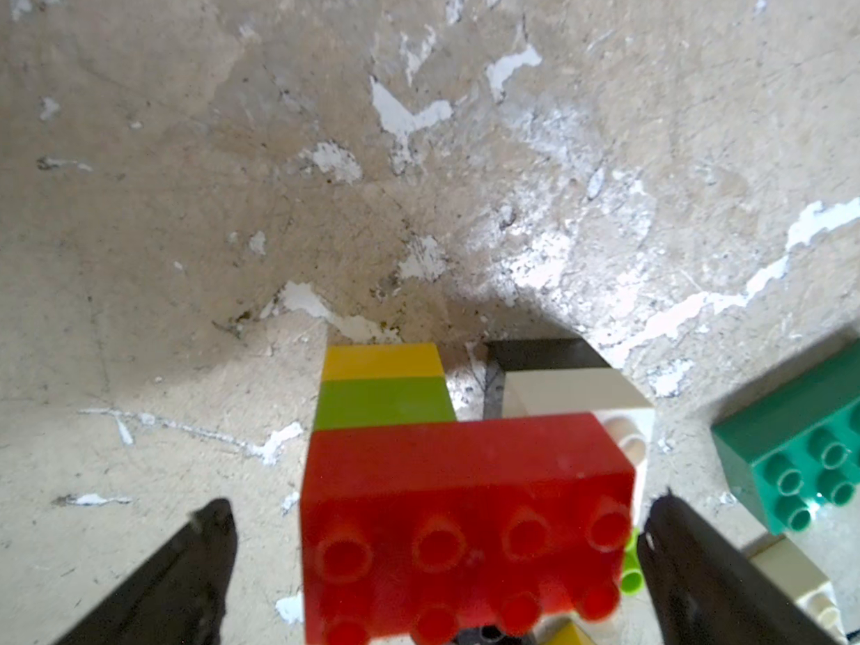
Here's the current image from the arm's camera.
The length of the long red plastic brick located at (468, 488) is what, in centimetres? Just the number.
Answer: 6.0
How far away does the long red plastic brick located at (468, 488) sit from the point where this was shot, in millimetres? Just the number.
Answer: 83
